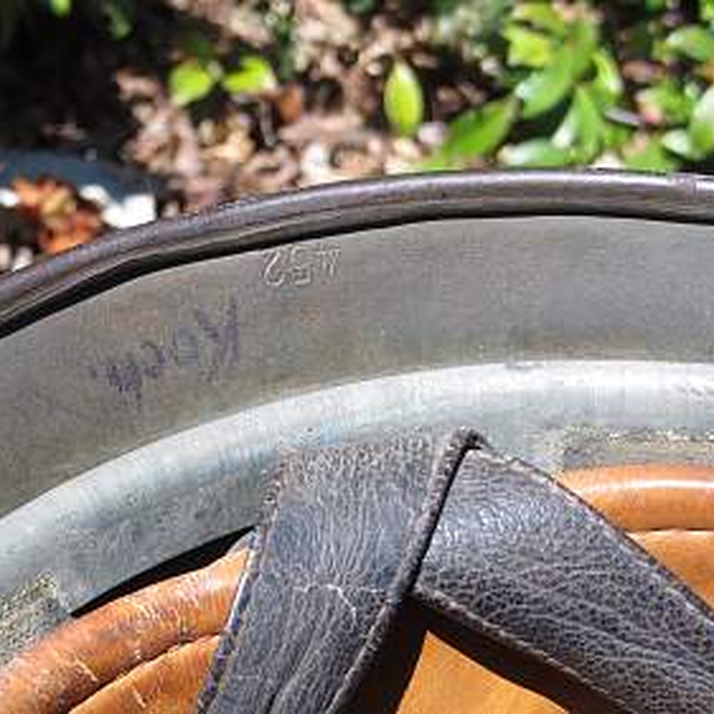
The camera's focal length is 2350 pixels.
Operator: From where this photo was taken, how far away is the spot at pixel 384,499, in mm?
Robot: The camera is 209 millimetres from the spot at pixel 384,499.
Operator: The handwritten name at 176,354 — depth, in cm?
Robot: It's roughly 23.2 centimetres from the lens.
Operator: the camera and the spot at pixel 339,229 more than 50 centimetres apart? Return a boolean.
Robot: False
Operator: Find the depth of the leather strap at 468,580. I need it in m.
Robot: About 0.207 metres.
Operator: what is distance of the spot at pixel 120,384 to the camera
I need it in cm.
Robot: I'd estimate 23.1 centimetres.
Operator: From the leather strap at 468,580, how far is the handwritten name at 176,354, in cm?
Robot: Close to 4.1 centimetres.
